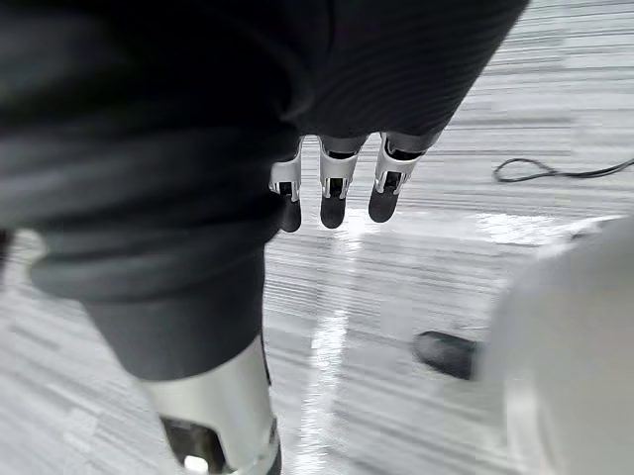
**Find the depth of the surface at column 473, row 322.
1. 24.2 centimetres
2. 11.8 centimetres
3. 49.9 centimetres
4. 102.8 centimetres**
3

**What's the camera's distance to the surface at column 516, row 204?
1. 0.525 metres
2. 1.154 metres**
1

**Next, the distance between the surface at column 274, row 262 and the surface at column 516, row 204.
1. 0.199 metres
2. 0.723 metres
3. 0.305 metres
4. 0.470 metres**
4

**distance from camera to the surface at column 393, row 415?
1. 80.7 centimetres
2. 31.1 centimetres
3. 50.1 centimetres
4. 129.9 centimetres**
3

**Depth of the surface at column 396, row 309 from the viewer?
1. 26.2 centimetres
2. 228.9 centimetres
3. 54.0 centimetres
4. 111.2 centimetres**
3

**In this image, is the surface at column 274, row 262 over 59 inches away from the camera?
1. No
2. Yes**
1

